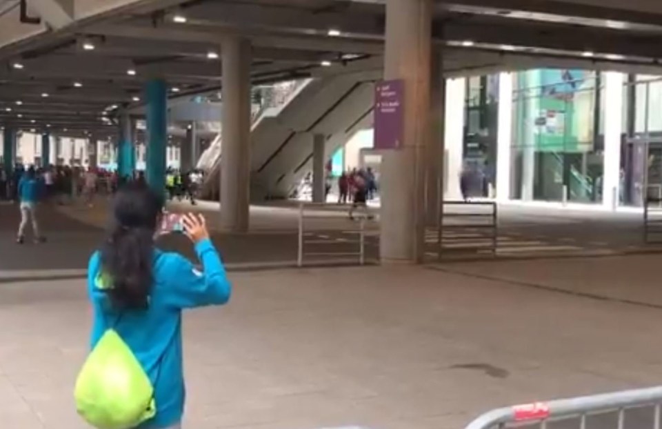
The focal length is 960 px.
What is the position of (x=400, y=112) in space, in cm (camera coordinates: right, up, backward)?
(124, 182, -1722)

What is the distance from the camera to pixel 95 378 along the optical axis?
11.2 feet

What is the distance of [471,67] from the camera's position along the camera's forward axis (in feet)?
117

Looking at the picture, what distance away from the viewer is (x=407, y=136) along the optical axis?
1728 cm

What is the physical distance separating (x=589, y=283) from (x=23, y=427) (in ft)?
34.4

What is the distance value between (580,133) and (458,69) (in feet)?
43.5

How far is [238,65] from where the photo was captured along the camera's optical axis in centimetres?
2642

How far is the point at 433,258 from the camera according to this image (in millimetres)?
18469

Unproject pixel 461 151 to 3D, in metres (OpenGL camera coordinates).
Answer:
(7.70, 3.72, -56.69)

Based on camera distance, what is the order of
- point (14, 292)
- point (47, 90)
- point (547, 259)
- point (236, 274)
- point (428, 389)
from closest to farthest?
point (428, 389)
point (14, 292)
point (236, 274)
point (547, 259)
point (47, 90)

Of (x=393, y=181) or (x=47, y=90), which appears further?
(x=47, y=90)

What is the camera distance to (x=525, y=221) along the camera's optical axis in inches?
1325

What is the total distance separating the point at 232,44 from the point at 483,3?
820cm

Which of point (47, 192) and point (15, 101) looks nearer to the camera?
point (47, 192)

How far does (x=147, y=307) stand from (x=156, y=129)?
37593mm

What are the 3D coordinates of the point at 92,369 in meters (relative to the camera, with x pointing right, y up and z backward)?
(-0.86, -0.56, -3.46)

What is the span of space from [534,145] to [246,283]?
3884 centimetres

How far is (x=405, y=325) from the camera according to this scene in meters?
10.9

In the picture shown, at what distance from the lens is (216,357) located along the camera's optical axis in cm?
898

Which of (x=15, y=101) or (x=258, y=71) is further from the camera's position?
(x=15, y=101)

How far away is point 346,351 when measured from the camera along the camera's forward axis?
9359mm

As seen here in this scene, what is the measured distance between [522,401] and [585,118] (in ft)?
138

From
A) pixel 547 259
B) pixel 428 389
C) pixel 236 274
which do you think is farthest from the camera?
pixel 547 259
